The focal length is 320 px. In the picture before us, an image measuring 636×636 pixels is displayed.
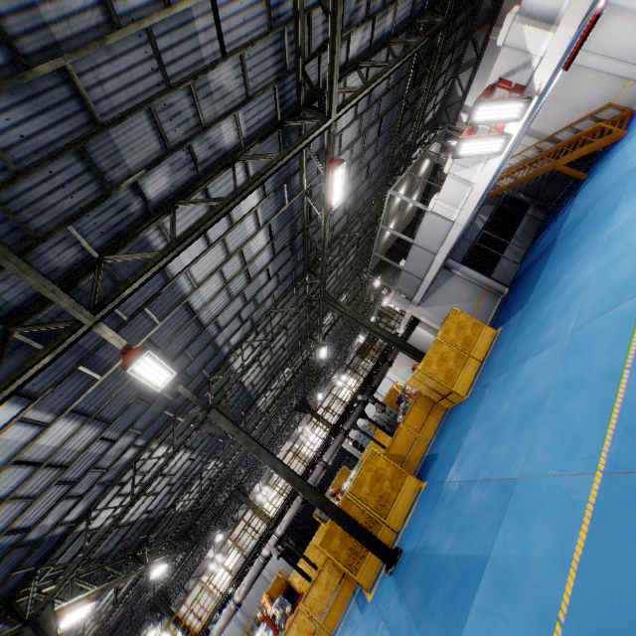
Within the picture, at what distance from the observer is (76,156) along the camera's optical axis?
5105 millimetres

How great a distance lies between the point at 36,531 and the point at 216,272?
9055 mm

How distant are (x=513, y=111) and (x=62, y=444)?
14.9m

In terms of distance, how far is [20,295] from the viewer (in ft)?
18.1

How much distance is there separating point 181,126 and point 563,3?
884 cm

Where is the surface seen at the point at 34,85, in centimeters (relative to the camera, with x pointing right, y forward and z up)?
(-382, 428, 312)

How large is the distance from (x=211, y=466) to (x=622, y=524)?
20.2 metres

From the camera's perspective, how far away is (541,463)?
611 centimetres

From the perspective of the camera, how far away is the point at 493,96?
29.5 feet

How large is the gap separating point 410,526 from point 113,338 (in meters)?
10.6

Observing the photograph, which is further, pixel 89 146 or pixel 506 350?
pixel 506 350

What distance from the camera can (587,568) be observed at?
3.99 meters

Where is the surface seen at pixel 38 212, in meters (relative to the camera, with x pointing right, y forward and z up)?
(-4.46, 5.07, 1.69)

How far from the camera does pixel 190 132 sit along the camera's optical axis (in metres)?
6.56

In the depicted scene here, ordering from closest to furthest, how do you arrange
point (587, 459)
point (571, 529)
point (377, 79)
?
point (571, 529)
point (587, 459)
point (377, 79)

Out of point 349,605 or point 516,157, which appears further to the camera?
point 516,157

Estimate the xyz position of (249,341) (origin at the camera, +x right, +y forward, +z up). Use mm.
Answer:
(-2937, 13719, -1007)

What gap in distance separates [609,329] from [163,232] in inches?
388

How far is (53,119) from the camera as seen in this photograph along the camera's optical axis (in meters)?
4.62

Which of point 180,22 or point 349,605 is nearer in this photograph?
point 180,22

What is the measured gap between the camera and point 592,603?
369cm

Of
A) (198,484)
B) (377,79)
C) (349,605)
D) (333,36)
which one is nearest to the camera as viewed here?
(333,36)

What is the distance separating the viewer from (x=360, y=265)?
24562mm
